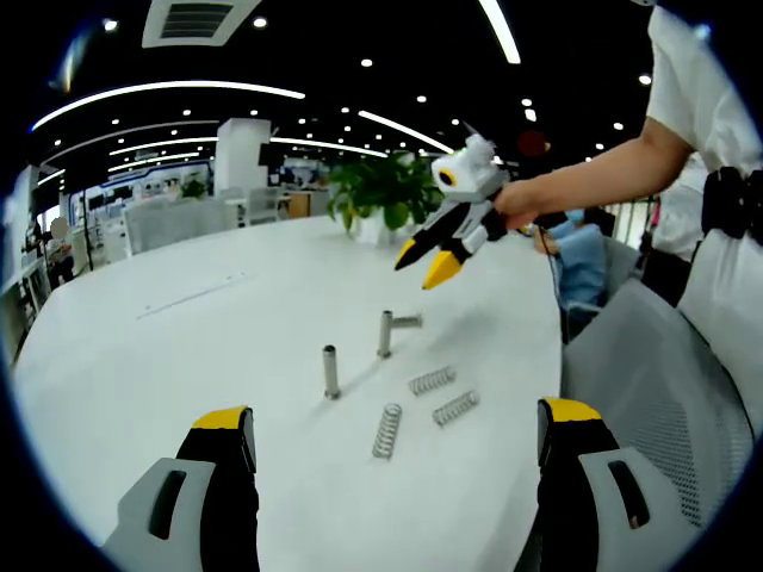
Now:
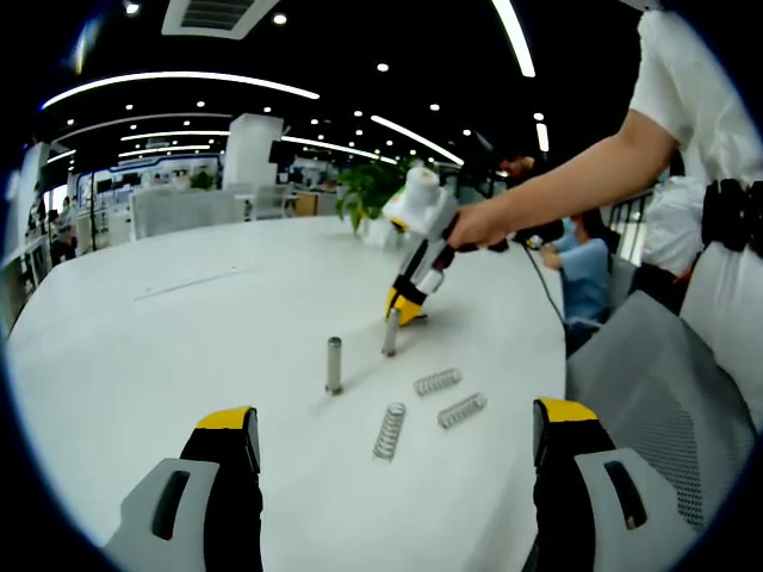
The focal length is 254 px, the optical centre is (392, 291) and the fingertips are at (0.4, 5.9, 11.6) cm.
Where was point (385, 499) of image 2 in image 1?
[384, 497]
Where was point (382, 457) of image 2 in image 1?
[380, 457]
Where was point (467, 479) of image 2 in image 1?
[463, 474]
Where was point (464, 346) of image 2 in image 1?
[459, 343]
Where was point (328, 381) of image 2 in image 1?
[326, 387]
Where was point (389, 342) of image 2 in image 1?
[384, 344]
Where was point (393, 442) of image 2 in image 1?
[391, 442]
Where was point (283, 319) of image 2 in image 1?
[279, 328]
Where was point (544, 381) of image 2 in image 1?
[540, 374]
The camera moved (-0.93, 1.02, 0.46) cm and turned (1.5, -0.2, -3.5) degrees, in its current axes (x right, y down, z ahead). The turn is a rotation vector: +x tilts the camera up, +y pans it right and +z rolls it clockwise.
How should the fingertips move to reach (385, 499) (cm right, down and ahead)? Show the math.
Match in image 1: (384, 497)
Lens distortion: too large to triangulate
Estimated depth ≈ 12.7 cm
Right of the camera ≈ -0.4 cm
Down from the camera ≈ 14.0 cm
Offset = (right, down, depth) - fingertips = (-0.4, 14.0, 12.7) - (0.4, 5.9, 11.6) = (-0.8, 8.1, 1.1) cm
Would the fingertips close on that exact spot? no
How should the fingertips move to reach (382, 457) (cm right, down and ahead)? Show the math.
Match in image 1: (380, 457)
Lens distortion: too large to triangulate
Estimated depth ≈ 16.1 cm
Right of the camera ≈ -0.7 cm
Down from the camera ≈ 12.5 cm
Offset = (right, down, depth) - fingertips = (-0.7, 12.5, 16.1) - (0.4, 5.9, 11.6) = (-1.1, 6.6, 4.5) cm
Would the fingertips close on that exact spot? no
